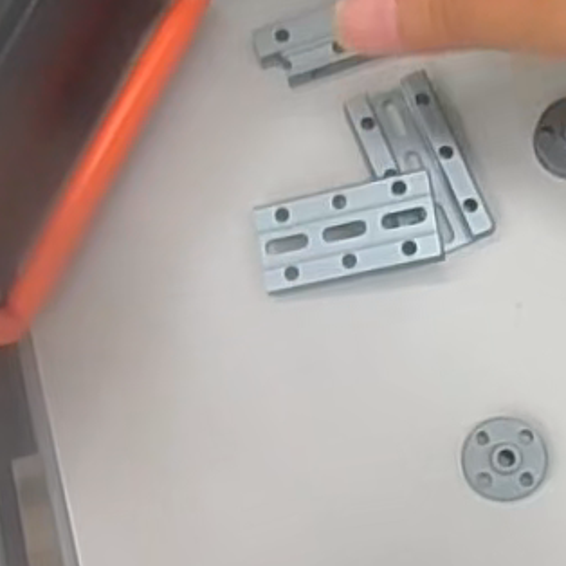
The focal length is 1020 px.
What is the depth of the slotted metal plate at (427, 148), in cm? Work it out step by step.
Edge pixels: (387, 88), (457, 250)
Physical size ≈ 4.8 cm
Size in pixels = sqrt((457 - 387)^2 + (250 - 88)^2) = 176 px
Distance = focal length * physical size / size in pixels = 1020 * 4.8 / 176 = 27.8 cm
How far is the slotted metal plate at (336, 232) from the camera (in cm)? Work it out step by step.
Edge pixels: (258, 253), (438, 215)
Physical size ≈ 4.9 cm
Size in pixels = sqrt((438 - 258)^2 + (253 - 215)^2) = 184 px
Distance = focal length * physical size / size in pixels = 1020 * 4.9 / 184 = 27.2 cm
